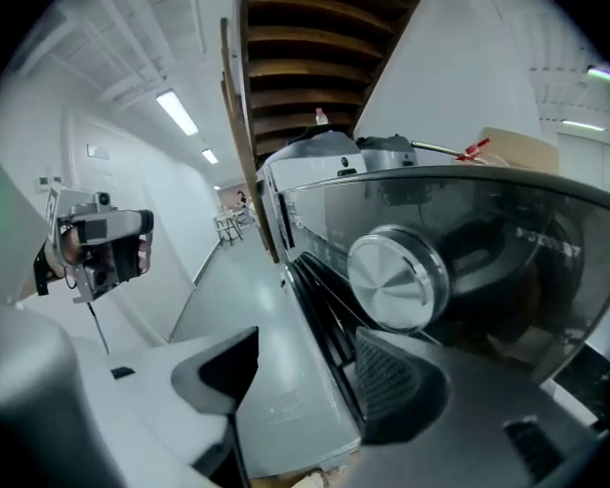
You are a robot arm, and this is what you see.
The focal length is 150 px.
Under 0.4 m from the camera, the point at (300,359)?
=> No
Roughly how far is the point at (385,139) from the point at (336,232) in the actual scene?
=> Around 1.224 m, point to point.
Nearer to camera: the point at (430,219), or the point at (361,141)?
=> The point at (430,219) is in front.
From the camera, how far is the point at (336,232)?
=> The depth is 0.145 m.
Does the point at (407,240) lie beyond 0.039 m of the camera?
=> Yes
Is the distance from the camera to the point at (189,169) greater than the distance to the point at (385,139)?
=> Yes
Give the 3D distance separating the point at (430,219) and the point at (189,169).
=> Looks like 4.181 m.
